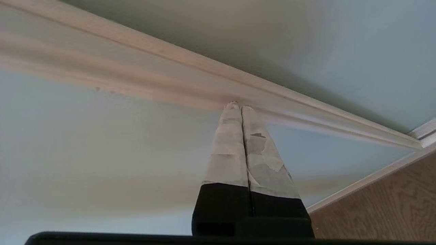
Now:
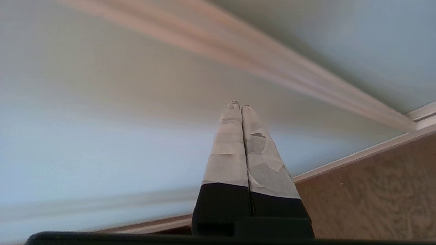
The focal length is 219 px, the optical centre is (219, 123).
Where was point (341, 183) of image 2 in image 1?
[316, 228]
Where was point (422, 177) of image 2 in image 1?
[381, 219]
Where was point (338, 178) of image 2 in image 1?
[313, 223]
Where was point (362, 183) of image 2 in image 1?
[334, 228]
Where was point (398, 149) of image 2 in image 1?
[358, 193]
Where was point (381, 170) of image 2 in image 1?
[348, 214]
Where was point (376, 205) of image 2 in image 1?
out of view
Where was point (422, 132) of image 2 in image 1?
[371, 178]
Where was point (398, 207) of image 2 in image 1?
out of view
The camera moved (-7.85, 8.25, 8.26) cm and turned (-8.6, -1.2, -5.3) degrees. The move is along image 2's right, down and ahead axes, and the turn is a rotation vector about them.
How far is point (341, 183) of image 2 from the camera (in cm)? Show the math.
Same point in image 1: (316, 228)
Lens distortion: small
Corrected for the turn = (316, 228) rotated by (8.6, 1.2, 5.3) degrees = (307, 199)
Parallax in x = 307 - 341 = -34 px
Pixels from centre = 307 - 219 = 88 px
Depth = (focal length · move right - pixels from centre · move ahead) / parallax = (219 · (-7.85) - 88 · 8.26) / (-34) = (-1719.15 - 726.88) / (-34) = -2446.03 / (-34) = 71.9 cm
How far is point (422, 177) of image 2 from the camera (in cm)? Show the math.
Same point in image 1: (381, 219)
Lens distortion: small
Corrected for the turn = (381, 219) rotated by (8.6, 1.2, 5.3) degrees = (371, 197)
Parallax in x = 371 - 422 = -51 px
Pixels from centre = 371 - 219 = 152 px
Depth = (focal length · move right - pixels from centre · move ahead) / parallax = (219 · (-7.85) - 152 · 8.26) / (-51) = (-1719.15 - 1255.52) / (-51) = -2974.67 / (-51) = 58.3 cm
